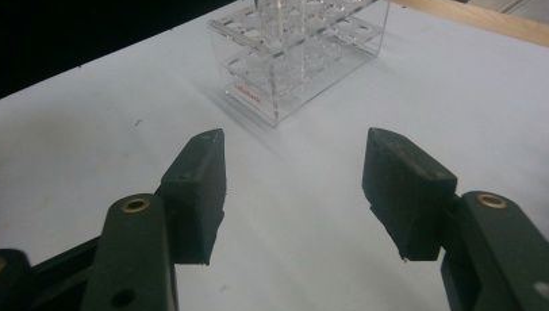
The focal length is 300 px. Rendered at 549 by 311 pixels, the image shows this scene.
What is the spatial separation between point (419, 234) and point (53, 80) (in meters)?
0.410

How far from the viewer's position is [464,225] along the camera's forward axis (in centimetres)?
6.8

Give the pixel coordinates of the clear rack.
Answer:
(299,53)

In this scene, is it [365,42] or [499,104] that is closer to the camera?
[499,104]

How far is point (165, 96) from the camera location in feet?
0.995

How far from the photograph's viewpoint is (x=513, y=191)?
203 millimetres

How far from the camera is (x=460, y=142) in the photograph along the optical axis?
235mm

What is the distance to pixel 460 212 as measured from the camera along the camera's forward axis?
7.2cm

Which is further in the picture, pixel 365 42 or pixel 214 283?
pixel 365 42

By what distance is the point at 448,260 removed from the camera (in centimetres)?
7.4

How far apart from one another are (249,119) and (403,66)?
0.562 ft

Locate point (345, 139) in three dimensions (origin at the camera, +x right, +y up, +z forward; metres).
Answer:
(0.059, 0.013, 0.246)

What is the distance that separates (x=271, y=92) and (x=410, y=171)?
0.546ft

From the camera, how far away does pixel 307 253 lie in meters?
0.186

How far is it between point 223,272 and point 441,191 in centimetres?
14.6

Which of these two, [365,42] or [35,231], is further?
[365,42]

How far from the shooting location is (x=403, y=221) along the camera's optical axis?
82mm

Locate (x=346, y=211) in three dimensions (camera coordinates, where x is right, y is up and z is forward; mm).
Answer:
(50, -39, 203)
